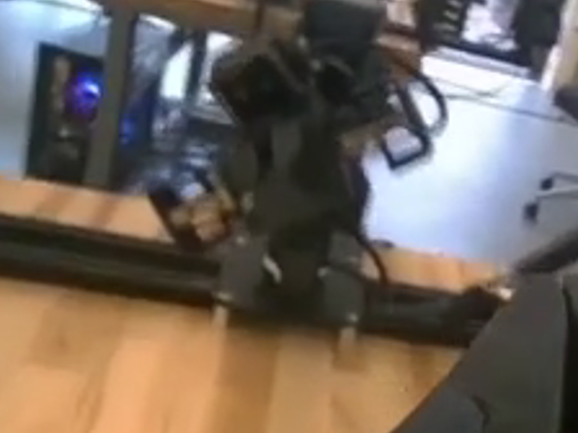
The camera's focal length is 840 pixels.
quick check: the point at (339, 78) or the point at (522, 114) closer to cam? the point at (339, 78)
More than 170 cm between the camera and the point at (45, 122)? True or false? true
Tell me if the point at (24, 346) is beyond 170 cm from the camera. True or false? false
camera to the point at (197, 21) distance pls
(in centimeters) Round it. 192 cm
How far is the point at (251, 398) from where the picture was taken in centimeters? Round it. 65 cm
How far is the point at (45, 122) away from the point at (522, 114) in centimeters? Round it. 240 cm
